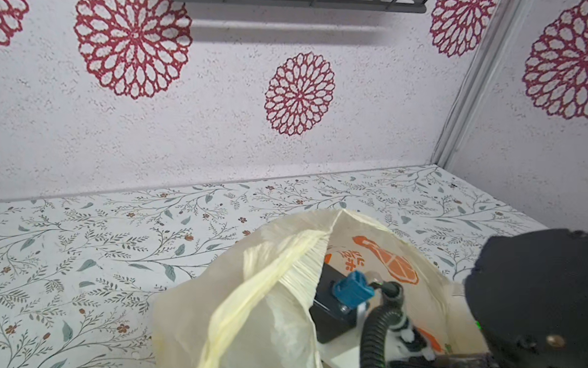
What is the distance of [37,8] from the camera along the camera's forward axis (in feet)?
1.519

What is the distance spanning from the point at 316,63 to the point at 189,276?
509 millimetres

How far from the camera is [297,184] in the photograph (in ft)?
2.541

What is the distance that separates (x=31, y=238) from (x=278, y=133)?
544 mm

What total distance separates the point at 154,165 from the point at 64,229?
232 mm

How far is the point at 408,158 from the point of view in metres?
1.027

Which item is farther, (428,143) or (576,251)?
(428,143)

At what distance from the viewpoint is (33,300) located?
35.7 centimetres

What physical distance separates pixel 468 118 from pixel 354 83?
353mm

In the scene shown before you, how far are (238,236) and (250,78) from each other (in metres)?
0.318

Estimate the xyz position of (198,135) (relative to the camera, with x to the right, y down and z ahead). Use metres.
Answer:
(-0.206, -0.098, 0.692)

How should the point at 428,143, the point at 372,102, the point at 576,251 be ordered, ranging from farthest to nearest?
the point at 428,143 → the point at 372,102 → the point at 576,251

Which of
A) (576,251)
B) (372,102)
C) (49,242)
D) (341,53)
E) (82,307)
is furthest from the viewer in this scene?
(372,102)

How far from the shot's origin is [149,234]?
51.8 centimetres

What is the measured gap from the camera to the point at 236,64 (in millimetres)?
674

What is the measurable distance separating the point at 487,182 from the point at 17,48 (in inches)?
41.79

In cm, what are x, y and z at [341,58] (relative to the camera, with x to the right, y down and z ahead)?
(9.0, -24.9, 78.7)

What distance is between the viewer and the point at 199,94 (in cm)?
65.8

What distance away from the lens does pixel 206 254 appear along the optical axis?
510 mm

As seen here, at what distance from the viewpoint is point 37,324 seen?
0.332 meters

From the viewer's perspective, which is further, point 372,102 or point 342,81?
point 372,102

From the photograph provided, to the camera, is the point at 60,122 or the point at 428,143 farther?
the point at 428,143

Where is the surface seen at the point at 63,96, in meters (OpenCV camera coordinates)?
(-0.409, -0.151, 0.527)
